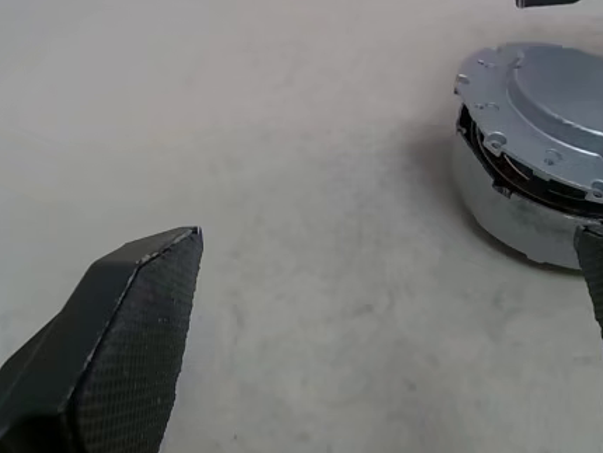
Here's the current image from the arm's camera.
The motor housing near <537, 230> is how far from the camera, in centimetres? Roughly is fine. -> ~17 centimetres
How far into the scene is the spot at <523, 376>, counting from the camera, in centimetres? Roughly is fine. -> ~17 centimetres
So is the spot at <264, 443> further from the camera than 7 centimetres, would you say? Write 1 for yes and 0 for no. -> 1
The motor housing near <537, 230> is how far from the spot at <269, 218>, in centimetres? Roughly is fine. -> ~10 centimetres
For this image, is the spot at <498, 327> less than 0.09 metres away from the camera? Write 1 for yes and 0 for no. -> 0
